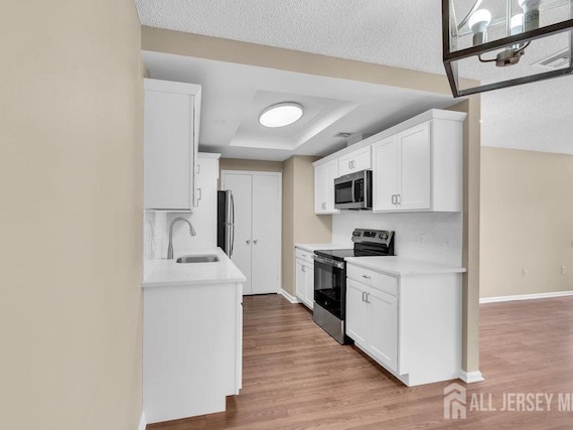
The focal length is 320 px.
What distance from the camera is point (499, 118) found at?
371cm

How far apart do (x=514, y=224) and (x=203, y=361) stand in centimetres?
540

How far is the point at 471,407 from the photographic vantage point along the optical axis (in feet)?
7.55

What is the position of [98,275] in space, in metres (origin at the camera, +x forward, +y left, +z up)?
(1.02, 0.61, -0.20)

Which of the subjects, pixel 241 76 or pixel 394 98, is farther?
pixel 394 98

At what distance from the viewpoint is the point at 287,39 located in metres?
2.08

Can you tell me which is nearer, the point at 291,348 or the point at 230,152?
the point at 291,348

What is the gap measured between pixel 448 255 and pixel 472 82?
1478 mm

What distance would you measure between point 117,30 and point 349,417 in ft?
8.35

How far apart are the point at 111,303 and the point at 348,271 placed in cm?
252

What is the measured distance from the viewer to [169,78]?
2288 mm

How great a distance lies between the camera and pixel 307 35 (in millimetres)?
2038

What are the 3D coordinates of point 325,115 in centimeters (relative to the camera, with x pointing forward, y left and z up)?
(358, -44, 113)

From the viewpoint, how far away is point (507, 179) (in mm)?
5241

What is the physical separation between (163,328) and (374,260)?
202 centimetres

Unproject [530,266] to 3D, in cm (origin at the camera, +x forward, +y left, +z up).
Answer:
(537, -408, -86)

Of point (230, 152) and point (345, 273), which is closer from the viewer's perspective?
point (345, 273)

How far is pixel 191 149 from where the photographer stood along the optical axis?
82.1 inches

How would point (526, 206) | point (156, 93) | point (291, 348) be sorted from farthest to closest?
point (526, 206) > point (291, 348) > point (156, 93)

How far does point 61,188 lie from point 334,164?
3857 millimetres

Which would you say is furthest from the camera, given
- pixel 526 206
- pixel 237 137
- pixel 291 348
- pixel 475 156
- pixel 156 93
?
pixel 526 206

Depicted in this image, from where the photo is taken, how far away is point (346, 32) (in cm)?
201

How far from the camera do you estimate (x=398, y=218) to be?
11.7ft
